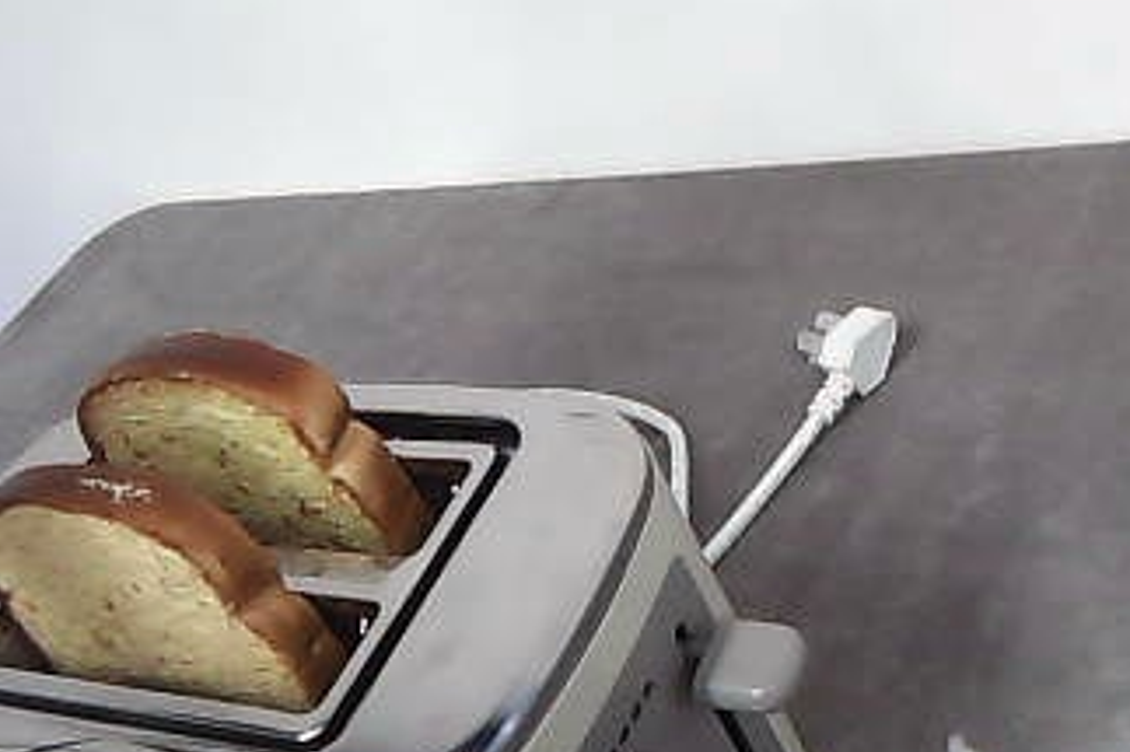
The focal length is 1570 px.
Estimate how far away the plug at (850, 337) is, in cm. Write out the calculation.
Actual size ≈ 3.9 cm
Edges: (817, 315), (890, 363)
Size in the image = √((890 - 817)² + (363 - 315)²) = 87 px
Depth = focal length · actual size / size in the image = 1570 · 3.9 / 87 = 70.4 cm
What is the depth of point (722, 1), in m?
0.799
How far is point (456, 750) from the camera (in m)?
0.375
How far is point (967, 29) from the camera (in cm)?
75.7
